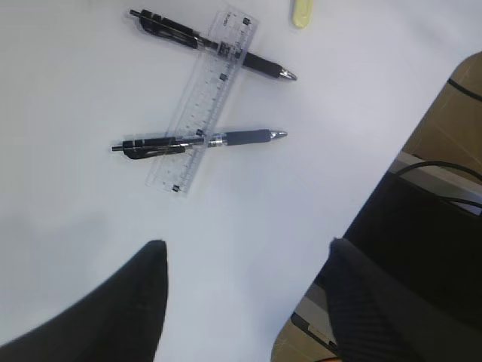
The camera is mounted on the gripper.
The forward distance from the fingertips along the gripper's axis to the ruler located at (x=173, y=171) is 19.3cm.
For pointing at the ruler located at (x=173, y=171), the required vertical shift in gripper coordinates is down.
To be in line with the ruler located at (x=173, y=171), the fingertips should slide 6.1cm left.
